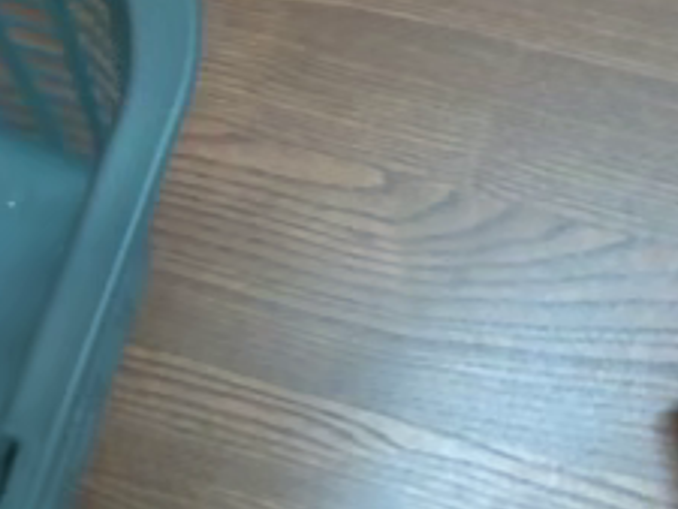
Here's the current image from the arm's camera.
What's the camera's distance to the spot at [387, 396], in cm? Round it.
50 cm.
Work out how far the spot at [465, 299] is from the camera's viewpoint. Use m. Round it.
0.51 m.
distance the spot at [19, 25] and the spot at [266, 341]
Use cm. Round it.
22 cm.
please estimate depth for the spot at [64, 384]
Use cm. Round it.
22 cm.
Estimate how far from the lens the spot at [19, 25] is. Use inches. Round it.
14 in.
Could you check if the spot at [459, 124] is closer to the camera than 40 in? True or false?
True.
